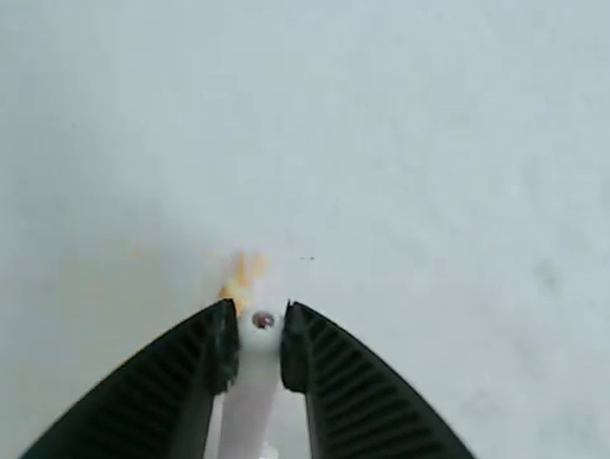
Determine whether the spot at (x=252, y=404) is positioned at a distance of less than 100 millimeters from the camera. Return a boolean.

false

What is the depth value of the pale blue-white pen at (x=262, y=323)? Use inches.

5.3 inches

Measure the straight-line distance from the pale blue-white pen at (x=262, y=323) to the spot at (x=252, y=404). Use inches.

1.0 inches

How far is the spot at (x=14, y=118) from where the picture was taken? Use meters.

0.250 meters

